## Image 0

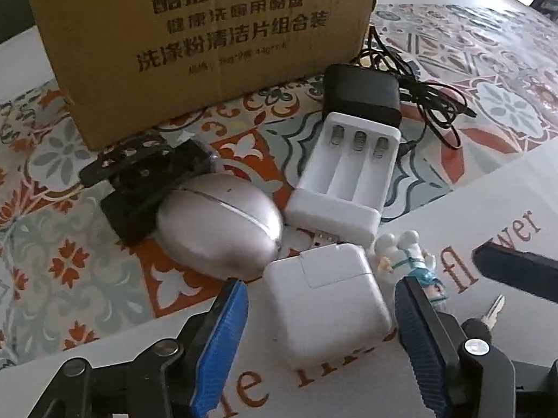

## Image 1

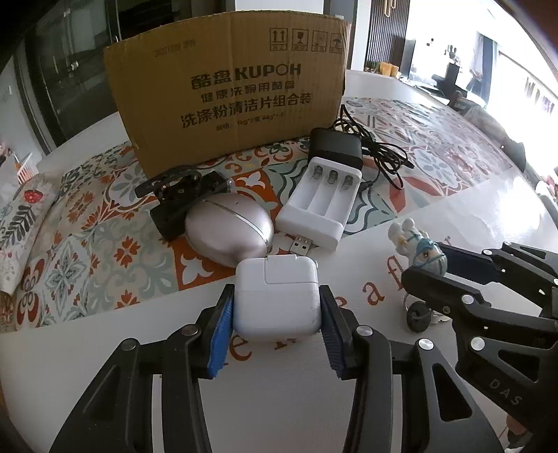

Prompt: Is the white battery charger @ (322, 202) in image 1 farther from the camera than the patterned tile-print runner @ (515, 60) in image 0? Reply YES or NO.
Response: NO.

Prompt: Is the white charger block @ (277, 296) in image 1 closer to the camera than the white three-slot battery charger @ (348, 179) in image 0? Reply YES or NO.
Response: YES.

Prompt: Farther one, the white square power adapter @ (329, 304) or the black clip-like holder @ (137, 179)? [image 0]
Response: black clip-like holder

